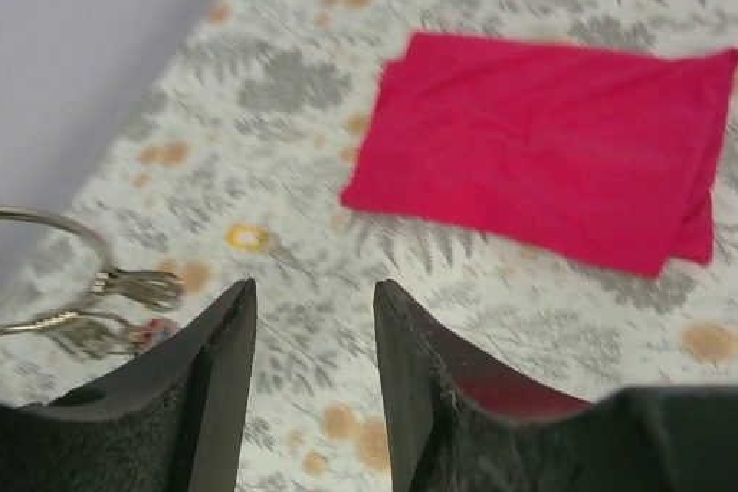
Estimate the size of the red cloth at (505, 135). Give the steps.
Physical size ≈ 30.1 cm
Opposite edges: (373, 116), (715, 166)
Size in pixels = √((715 - 373)² + (166 - 116)²) = 346 px
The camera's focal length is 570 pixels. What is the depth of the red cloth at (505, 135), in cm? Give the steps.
Distance = focal length · physical size / size in pixels = 570 · 30.1 / 346 = 49.6 cm
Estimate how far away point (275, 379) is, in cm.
50.7
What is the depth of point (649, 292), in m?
0.43
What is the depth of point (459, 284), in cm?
48.6
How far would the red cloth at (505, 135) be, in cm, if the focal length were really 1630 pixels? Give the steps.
Distance = focal length · physical size / size in pixels = 1630 · 30.1 / 346 = 141.8 cm
